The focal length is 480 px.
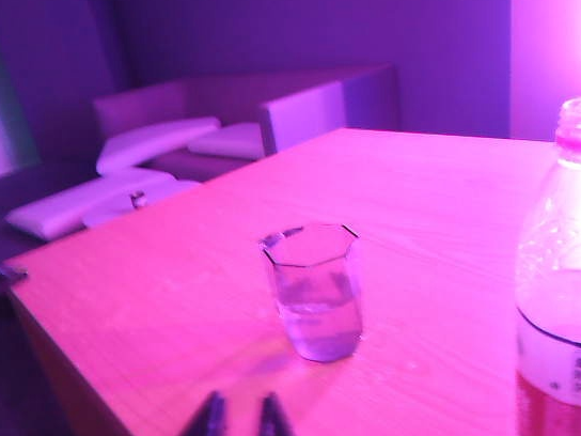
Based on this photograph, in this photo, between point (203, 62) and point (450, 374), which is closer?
point (450, 374)

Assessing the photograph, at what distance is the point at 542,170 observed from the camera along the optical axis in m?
0.741

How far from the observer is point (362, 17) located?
7.861ft

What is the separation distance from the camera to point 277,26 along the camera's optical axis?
9.306ft

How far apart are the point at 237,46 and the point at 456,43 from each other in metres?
1.533

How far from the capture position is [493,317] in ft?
1.455

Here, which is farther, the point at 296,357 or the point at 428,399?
the point at 296,357

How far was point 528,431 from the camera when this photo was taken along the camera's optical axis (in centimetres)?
26.7

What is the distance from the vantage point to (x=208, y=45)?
3376 mm

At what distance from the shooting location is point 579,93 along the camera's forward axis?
134.5 cm

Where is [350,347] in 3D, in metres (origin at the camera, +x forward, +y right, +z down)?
(0.425, 0.053, 0.114)

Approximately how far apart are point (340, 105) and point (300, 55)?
2.648 ft

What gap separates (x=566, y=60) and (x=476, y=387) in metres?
1.270

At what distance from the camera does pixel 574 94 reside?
4.447 ft

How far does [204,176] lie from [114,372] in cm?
203.6

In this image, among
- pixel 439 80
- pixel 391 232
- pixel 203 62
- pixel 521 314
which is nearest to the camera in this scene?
pixel 521 314

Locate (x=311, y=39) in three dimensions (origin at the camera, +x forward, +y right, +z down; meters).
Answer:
(2.683, 0.114, -0.983)

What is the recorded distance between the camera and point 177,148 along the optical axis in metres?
2.855

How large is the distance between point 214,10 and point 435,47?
163.8 cm

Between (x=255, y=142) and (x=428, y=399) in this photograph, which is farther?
(x=255, y=142)

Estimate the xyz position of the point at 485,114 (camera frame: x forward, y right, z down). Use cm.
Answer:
(213.1, 85.0, -44.9)

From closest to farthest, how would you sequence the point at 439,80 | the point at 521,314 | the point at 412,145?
the point at 521,314 → the point at 412,145 → the point at 439,80

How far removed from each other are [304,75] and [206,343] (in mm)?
2244
